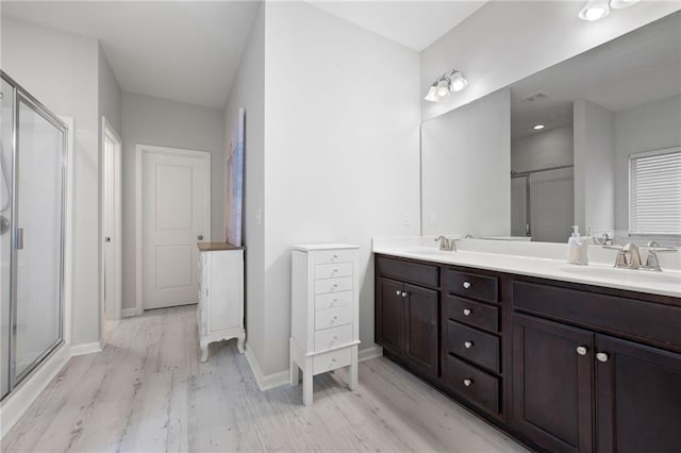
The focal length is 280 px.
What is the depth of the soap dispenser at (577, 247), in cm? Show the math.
Opposite edges: (577, 225), (577, 264)
Physical span ≈ 21.7 cm
Apparent span = 264 - 225 = 39 px
Distance = focal length × physical span / apparent span = 280 × 21.7 / 39 = 155.8 cm
